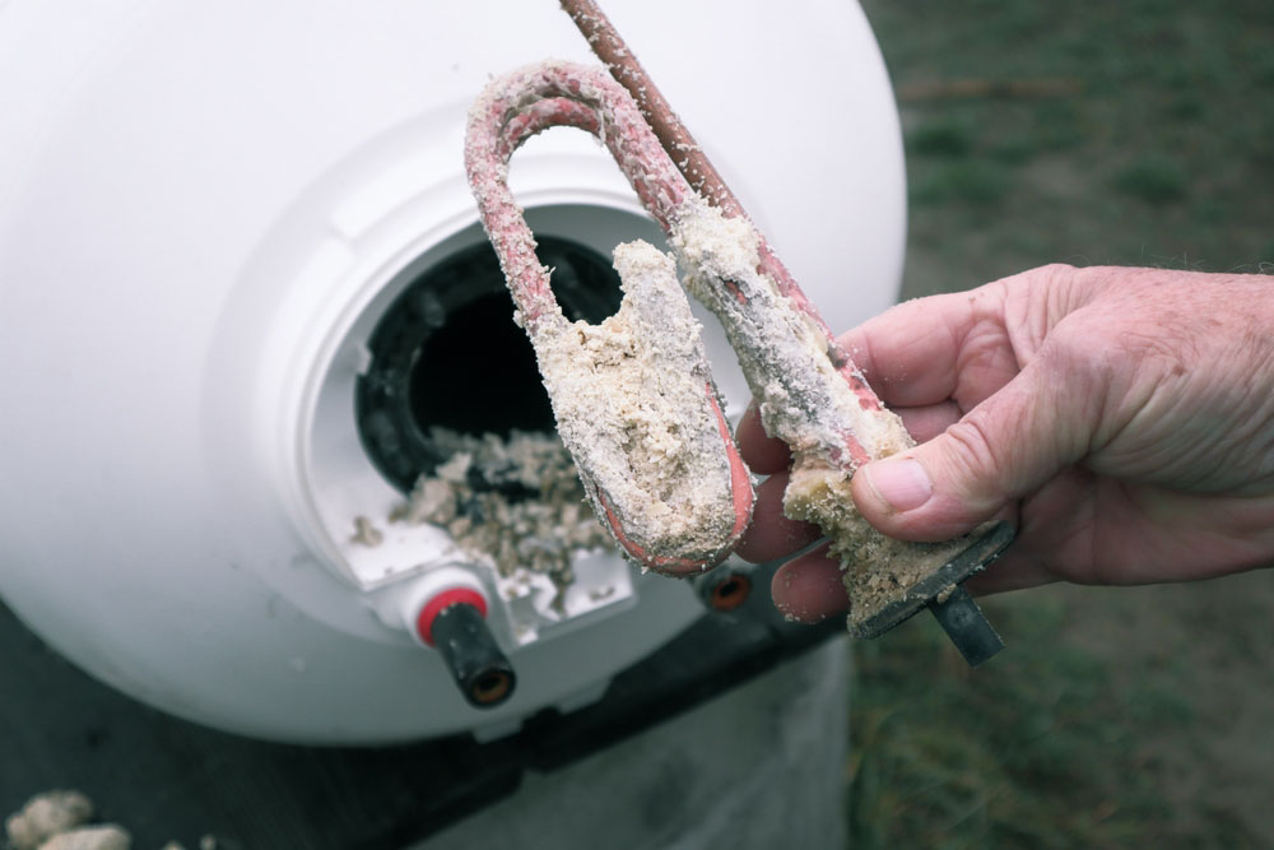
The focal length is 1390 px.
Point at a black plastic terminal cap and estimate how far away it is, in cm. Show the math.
Position in the image: (951, 598)
Edges: (861, 637), (1016, 533)
Size in the image = sqrt((1016 - 861)^2 + (637 - 533)^2) = 187 px
Real size ≈ 4.6 cm
Distance = focal length * real size / size in the image = 1390 * 4.6 / 187 = 34.2 cm
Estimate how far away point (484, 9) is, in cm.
37.6
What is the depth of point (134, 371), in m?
0.37
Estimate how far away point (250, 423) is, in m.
0.38
